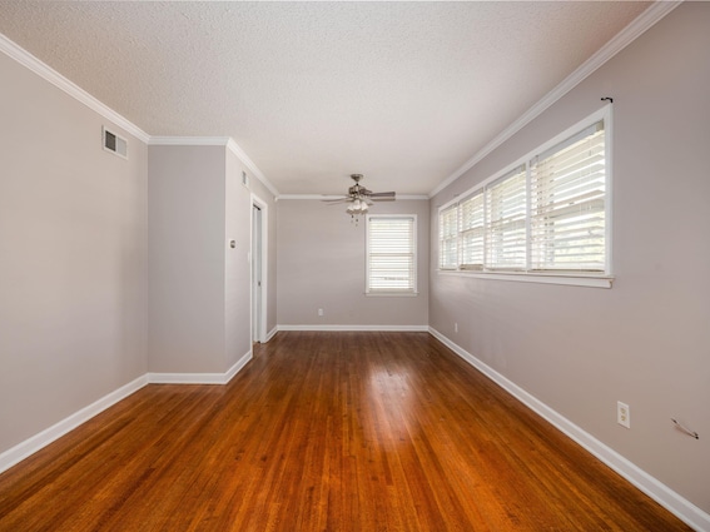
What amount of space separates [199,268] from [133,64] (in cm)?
191

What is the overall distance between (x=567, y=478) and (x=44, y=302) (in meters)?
3.52

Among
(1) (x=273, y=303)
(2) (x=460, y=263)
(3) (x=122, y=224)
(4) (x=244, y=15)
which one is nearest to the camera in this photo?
(4) (x=244, y=15)

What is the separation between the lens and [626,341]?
2.17 m

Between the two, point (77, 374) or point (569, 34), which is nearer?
point (569, 34)

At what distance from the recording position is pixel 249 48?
2.18 m

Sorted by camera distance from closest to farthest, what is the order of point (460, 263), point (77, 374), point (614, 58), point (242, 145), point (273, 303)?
point (614, 58) < point (77, 374) < point (242, 145) < point (460, 263) < point (273, 303)

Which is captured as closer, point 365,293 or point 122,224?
point 122,224

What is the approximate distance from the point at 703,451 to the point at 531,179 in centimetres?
215

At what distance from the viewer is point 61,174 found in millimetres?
2550

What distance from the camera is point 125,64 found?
2350 millimetres

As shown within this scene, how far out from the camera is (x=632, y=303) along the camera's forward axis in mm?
2126

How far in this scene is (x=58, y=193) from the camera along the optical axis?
99.2 inches

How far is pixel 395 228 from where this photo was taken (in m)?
6.73

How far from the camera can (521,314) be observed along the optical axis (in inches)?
130

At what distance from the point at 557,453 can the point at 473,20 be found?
8.76ft

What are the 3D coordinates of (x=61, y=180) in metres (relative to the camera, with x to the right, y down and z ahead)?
(-2.15, -0.62, 2.55)

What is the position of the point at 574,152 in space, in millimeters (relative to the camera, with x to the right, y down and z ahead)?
(1558, -812, 2648)

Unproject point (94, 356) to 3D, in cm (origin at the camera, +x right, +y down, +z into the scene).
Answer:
(-216, 75, 290)

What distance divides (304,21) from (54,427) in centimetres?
315

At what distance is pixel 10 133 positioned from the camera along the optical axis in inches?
84.4

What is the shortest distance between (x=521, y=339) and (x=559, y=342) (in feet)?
1.79

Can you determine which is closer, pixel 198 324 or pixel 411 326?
pixel 198 324
